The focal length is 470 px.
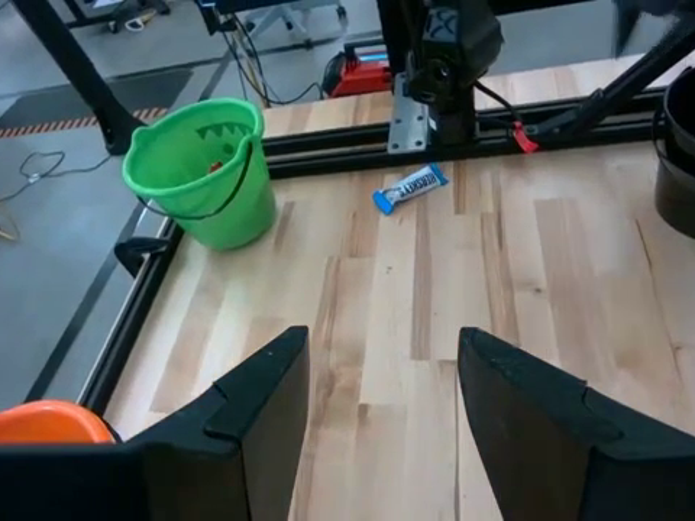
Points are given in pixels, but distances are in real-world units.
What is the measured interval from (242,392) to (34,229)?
2.671m

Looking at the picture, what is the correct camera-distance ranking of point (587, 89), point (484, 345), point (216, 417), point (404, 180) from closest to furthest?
point (216, 417), point (484, 345), point (404, 180), point (587, 89)

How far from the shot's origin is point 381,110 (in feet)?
2.312

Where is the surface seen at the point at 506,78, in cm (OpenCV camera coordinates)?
(22.9, -26.3, 68.0)

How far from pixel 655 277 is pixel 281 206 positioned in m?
0.427

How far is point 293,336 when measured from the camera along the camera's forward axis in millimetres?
98

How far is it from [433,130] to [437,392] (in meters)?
0.347

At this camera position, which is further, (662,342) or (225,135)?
(225,135)

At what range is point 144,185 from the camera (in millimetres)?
527

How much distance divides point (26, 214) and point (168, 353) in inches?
93.11

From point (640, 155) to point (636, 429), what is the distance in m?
0.572

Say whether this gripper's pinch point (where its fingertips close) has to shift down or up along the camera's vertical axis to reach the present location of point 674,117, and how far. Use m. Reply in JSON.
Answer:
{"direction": "up", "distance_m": 0.153}

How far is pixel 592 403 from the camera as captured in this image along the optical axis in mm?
70

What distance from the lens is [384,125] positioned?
655mm

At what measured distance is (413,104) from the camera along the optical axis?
0.660 m

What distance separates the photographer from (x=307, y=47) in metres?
2.817

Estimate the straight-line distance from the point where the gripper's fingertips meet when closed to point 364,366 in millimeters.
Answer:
347

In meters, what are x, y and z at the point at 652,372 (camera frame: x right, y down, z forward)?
(0.249, 0.092, 0.381)

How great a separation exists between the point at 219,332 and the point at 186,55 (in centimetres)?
310.2

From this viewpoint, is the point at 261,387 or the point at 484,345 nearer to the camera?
the point at 261,387

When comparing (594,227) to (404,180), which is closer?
(594,227)

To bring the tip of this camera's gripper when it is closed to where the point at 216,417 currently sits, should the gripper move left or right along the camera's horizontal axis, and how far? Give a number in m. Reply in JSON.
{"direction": "left", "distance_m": 0.027}

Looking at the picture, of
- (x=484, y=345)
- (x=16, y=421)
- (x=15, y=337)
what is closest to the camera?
(x=484, y=345)

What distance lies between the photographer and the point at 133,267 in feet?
2.013

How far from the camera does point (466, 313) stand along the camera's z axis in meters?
0.457

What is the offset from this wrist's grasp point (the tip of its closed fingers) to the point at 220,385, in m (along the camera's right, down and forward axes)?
(-0.029, 0.000, -0.035)

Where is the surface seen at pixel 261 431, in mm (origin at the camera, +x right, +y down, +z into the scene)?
(-12, 24, 65)
